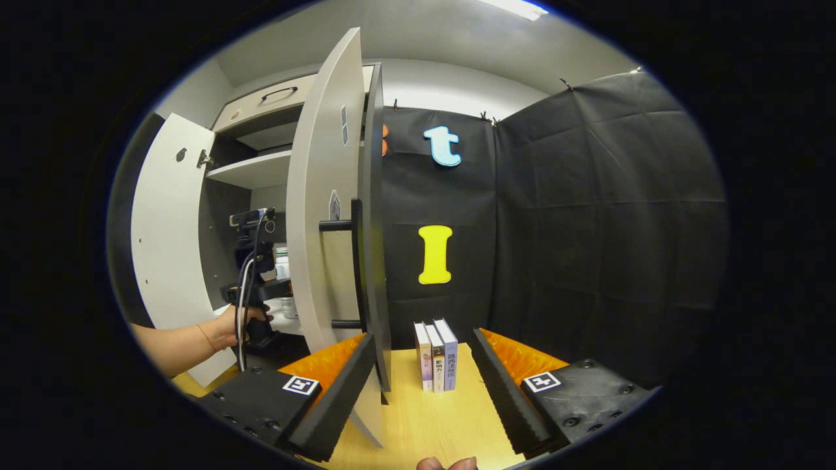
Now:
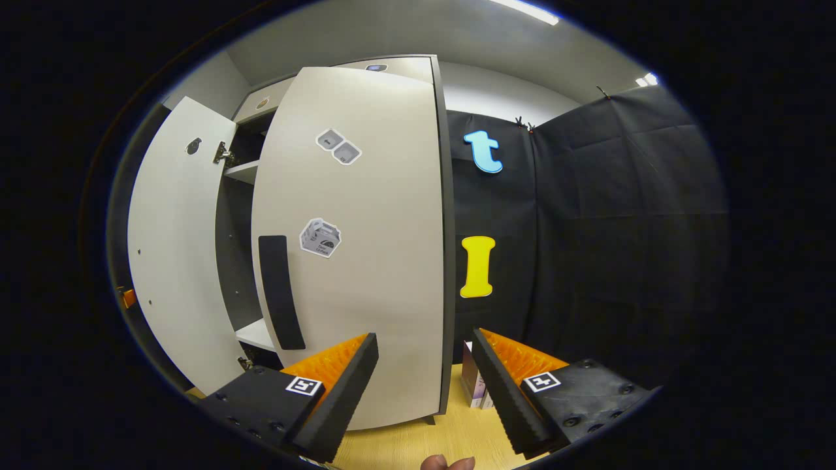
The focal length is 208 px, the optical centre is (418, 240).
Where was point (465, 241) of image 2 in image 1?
[422, 230]
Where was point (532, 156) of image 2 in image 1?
[494, 149]
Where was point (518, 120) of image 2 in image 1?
[483, 115]
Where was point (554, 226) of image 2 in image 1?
[512, 215]
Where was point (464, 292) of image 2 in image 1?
[422, 279]
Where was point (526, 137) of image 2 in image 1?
[489, 131]
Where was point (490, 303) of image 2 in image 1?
[449, 290]
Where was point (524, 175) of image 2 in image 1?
[484, 167]
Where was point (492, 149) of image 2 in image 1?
[452, 143]
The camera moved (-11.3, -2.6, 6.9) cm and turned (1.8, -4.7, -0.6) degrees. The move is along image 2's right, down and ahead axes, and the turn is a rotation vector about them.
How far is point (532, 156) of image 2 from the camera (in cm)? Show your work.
Match in image 1: (494, 149)
Lens distortion: too large to triangulate
Depth by eye ≈ 101.0 cm
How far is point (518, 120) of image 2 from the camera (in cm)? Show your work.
Match in image 1: (483, 115)
Lens distortion: too large to triangulate
Depth by eye ≈ 104.6 cm
